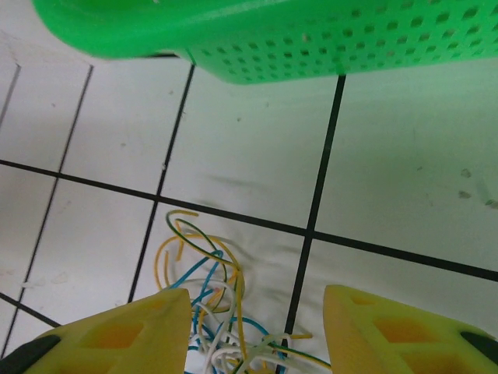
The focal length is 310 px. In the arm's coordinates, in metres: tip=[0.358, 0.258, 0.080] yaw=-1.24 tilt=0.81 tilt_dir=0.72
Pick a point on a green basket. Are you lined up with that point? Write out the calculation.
Green basket: pixel (362, 44)
Going straight down, the gripper lands at: (304, 292)
Offset right in the image ≈ 0.040 m
Offset up in the image ≈ 0.101 m
Image right, in the arm's axes = (cos(yaw), sin(yaw)) = (cos(-1.24), sin(-1.24)) = (0.325, -0.946)
Image up, in the arm's axes = (-sin(yaw), cos(yaw)) = (0.946, 0.325)
Move = offset right * image right + offset up * image up = 0.040 * (0.325, -0.946) + 0.101 * (0.946, 0.325) = (0.109, -0.005) m
Target = tip + move = (0.358, 0.258) + (0.109, -0.005) = (0.467, 0.253) m
Distance to move = sqrt(0.109^2 + (-0.005)^2) = 0.109 m
Lined up (within 0.02 m)? 0.109 >= 0.02, so no
